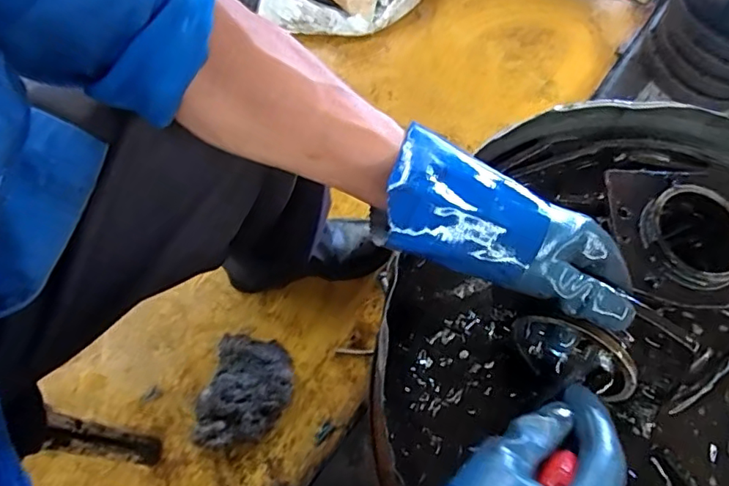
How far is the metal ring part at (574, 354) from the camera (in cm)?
43.6
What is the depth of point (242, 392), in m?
0.777
